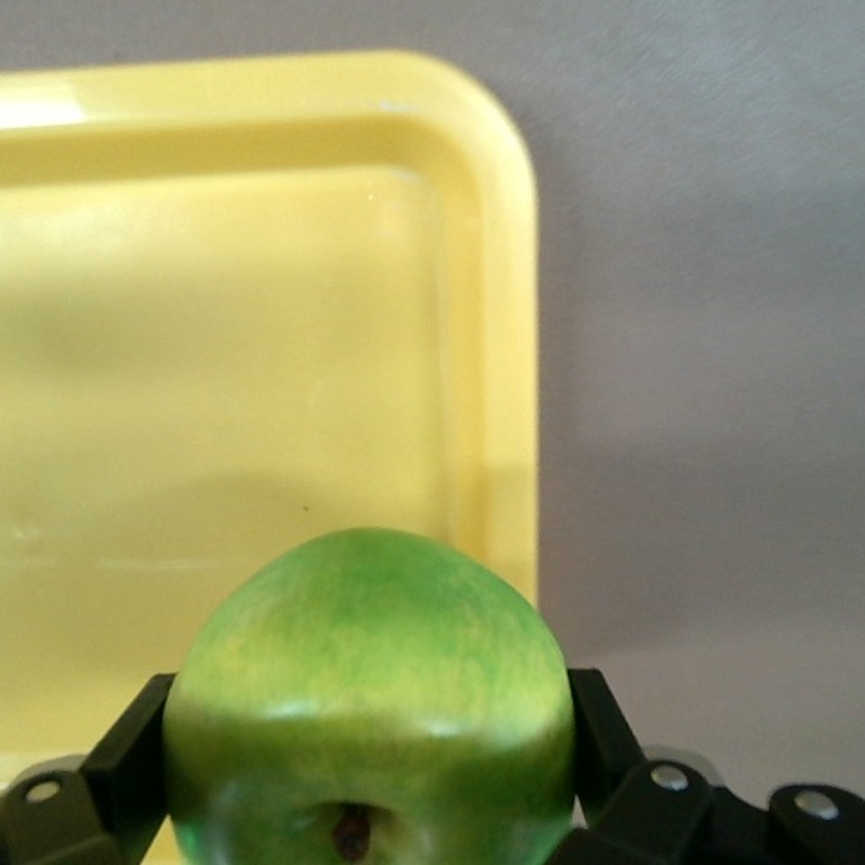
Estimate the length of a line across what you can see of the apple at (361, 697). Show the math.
Actual size: about 7.4 cm
Endpoints: (168, 697), (570, 697)
Size in the image = 570 - 168 = 402 px
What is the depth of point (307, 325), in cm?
20.0
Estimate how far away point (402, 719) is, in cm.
11.3
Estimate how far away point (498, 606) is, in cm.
13.3
